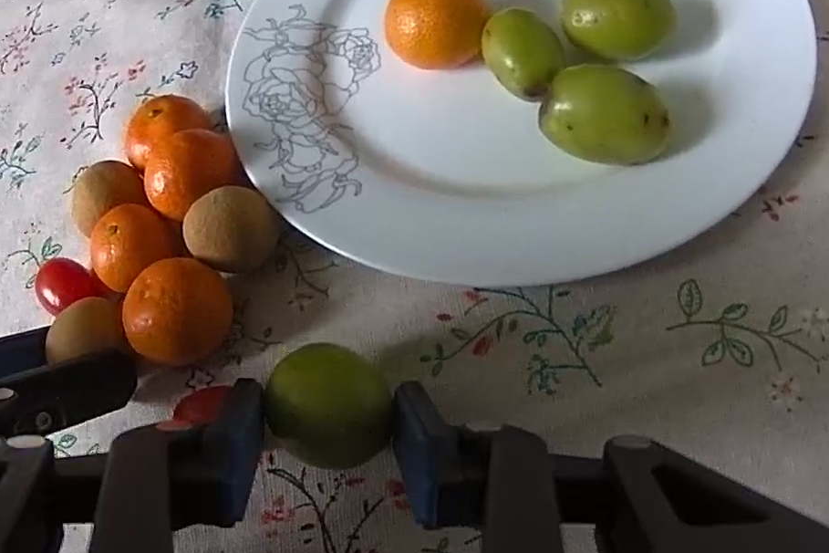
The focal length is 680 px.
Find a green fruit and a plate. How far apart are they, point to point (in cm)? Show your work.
Green fruit: at (330, 403), depth ≈ 13.6 cm
Plate: at (743, 170), depth ≈ 15.4 cm
Difference in the image plane ≈ 12.1 cm
Depth difference = 15.4 - 13.6 = 1.8 cm
Straight-line distance = √(difference in the image plane² + depth difference²) = √(12.1² + 1.8²) = 12.2 cm
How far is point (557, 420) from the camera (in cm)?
15.7
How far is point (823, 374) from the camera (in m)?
0.133
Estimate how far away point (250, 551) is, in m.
0.167
